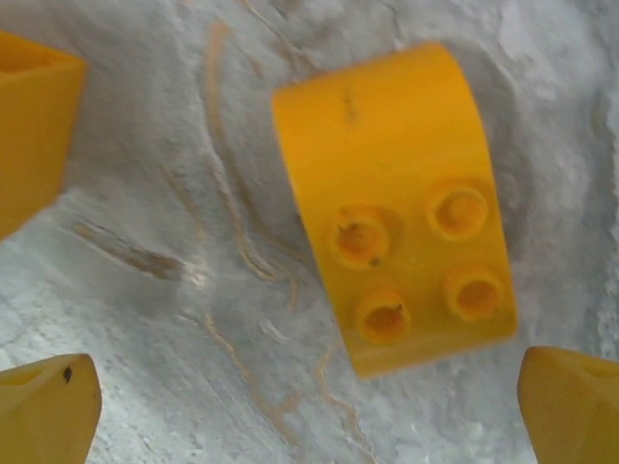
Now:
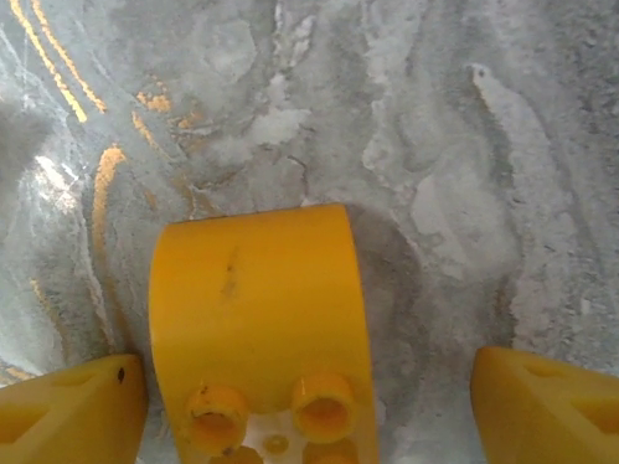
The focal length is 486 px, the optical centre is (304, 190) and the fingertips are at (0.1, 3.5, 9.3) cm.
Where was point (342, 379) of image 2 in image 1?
[468, 182]
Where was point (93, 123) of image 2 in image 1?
[197, 1]
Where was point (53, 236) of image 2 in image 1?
[174, 119]
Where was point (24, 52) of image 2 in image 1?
out of view
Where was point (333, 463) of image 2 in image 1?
[471, 261]
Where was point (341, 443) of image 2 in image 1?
[476, 241]
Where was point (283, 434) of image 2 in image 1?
[420, 244]
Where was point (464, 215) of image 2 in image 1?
[550, 32]
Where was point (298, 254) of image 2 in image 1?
[406, 80]
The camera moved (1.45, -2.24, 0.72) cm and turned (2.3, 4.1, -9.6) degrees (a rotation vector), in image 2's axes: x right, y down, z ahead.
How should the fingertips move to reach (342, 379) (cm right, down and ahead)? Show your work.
Same point in image 1: (468, 182)
Lens distortion: small
With the camera's turn undone = (468, 182) rotated by (-2.3, -4.1, 9.6) degrees = (428, 225)
Shift in y = 225 − 379 = -154 px
Pixels from centre = 225 − 190 = 35 px
Depth = (focal length × move down − pixels from centre × move ahead) ÷ shift = (486 × (-2.24) − 35 × 0.72) ÷ (-154) = (-1088.64 − 25.2) ÷ (-154) = -1113.84 ÷ (-154) = 7.2 cm
Right of the camera = (x − centre x) × depth ÷ focal length = (342 − 304) × 7.2 ÷ 486 = 0.6 cm
Down from the camera = (y − centre y) × depth ÷ focal length = (379 − 190) × 7.2 ÷ 486 = 2.8 cm
From the fingertips = (right, down, depth) − fingertips = (0.6, 2.8, 7.2) − (0.1, 3.5, 9.3) = (0.5, -0.7, -2.1) cm
Would closing now pinch that exact spot? maybe
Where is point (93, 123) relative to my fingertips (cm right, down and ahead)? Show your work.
Same point in image 1: (197, 1)
Lens distortion: small
With the camera's turn undone = (197, 1) rotated by (-2.3, -4.1, 9.6) degrees = (194, 2)
Shift in y = 2 − 123 = -121 px
Pixels from centre = 2 − 190 = -188 px
Depth = (focal length × move down − pixels from centre × move ahead) ÷ shift = (486 × (-2.24) − (-188) × 0.72) ÷ (-121) = (-1088.64 − (-135.36)) ÷ (-121) = -953.28 ÷ (-121) = 7.9 cm
Right of the camera = (x − centre x) × depth ÷ focal length = (93 − 304) × 7.9 ÷ 486 = -3.4 cm
Down from the camera = (y − centre y) × depth ÷ focal length = (123 − 190) × 7.9 ÷ 486 = -1.1 cm
From the fingertips = (right, down, depth) − fingertips = (-3.4, -1.1, 7.9) − (0.1, 3.5, 9.3) = (-3.5, -4.6, -1.4) cm
Would closing now pinch that exact spot? no
